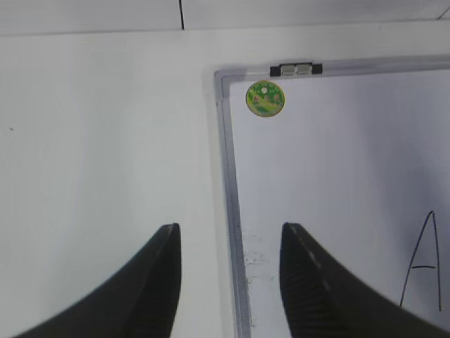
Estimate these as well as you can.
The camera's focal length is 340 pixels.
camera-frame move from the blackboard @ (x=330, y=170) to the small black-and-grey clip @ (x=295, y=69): 40 mm left, 140 mm up and 31 mm forward
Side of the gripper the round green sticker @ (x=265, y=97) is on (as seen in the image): right
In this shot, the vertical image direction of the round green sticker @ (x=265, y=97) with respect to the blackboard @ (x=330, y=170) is up.
